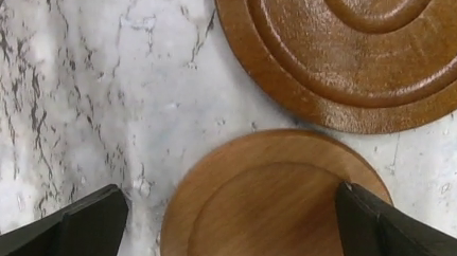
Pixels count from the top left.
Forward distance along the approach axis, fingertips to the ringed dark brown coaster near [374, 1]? 1.7 in.
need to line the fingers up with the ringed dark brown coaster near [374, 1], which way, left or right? Right.
